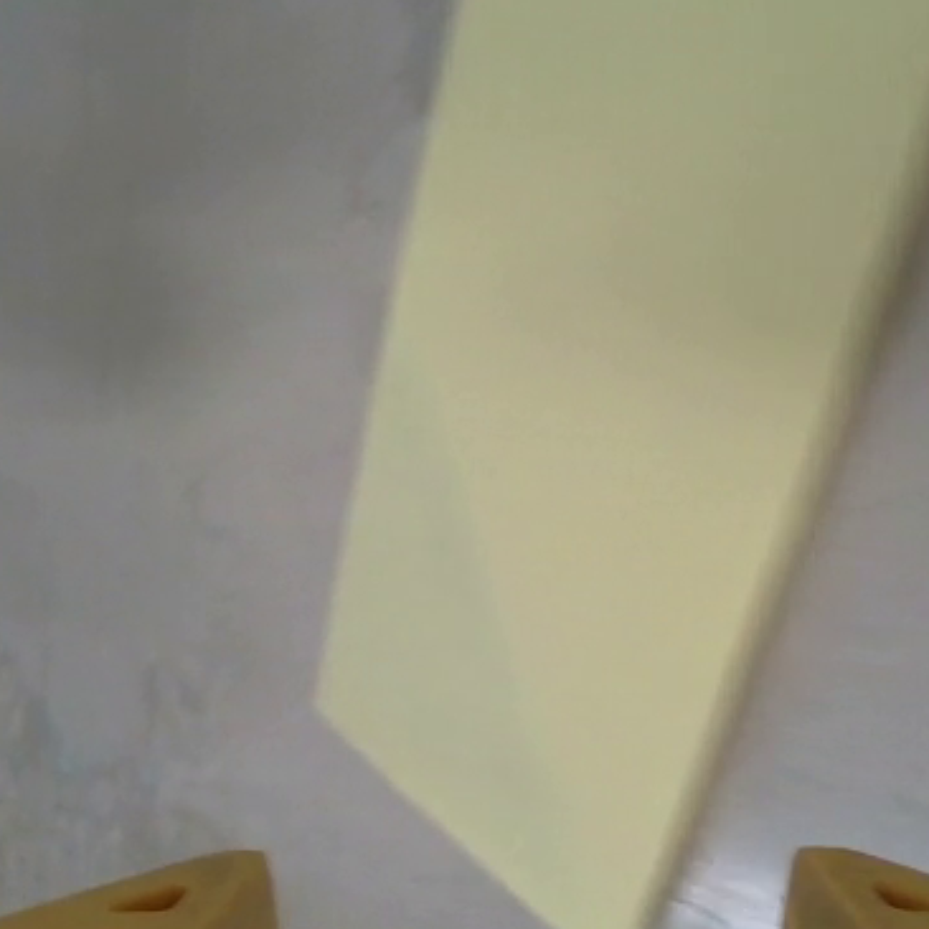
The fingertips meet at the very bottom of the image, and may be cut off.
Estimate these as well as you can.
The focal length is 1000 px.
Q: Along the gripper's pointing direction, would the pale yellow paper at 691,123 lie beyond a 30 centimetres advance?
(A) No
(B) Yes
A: (A)
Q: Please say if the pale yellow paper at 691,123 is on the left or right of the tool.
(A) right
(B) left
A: (A)
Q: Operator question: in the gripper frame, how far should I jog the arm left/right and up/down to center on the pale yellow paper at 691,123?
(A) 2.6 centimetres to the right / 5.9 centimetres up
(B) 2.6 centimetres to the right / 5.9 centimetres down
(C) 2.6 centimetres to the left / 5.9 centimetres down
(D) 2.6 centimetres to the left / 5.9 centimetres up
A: (A)
